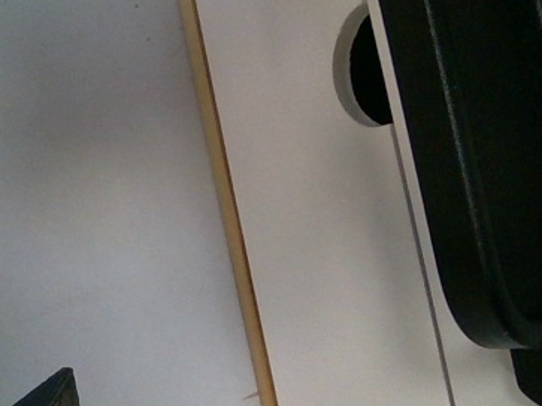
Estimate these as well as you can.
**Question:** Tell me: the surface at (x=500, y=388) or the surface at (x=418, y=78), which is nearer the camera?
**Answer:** The surface at (x=418, y=78).

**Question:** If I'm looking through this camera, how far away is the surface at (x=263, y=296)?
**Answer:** 10.2 inches.

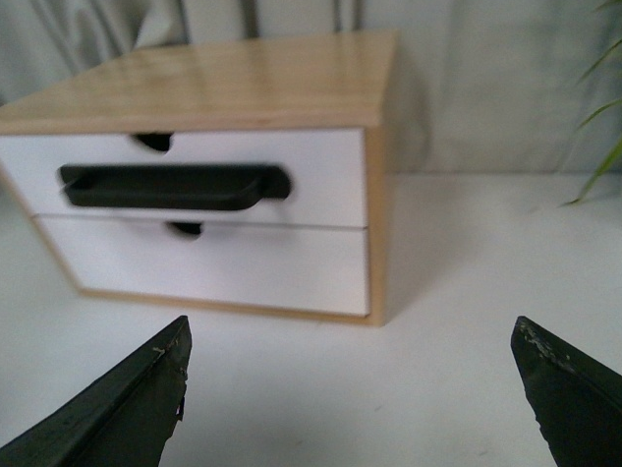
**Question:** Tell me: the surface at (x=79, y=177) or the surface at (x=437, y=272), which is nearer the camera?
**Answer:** The surface at (x=79, y=177).

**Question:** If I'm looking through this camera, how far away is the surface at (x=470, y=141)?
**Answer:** 21.2 inches.

